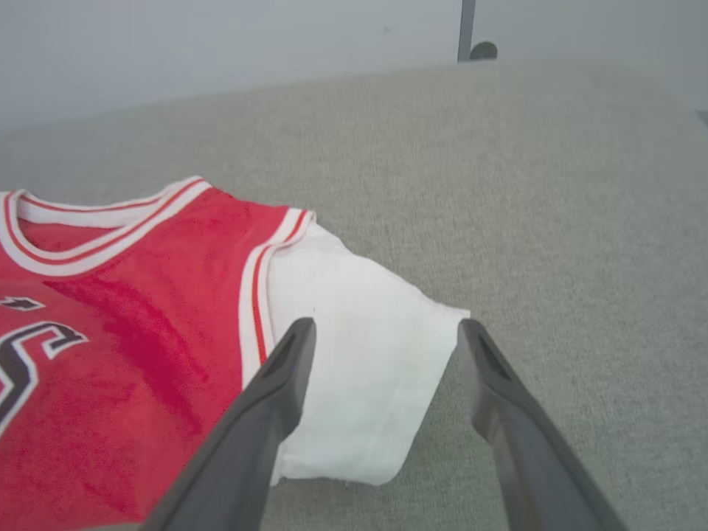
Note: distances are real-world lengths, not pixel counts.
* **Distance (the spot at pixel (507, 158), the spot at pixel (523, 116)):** 2.2 in
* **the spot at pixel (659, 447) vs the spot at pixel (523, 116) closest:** the spot at pixel (659, 447)
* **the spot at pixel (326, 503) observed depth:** 6.6 in
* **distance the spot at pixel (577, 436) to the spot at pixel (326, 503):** 4.8 in
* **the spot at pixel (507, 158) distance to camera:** 10.3 in
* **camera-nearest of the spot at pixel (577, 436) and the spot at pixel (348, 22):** the spot at pixel (577, 436)
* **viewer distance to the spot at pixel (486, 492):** 6.3 in
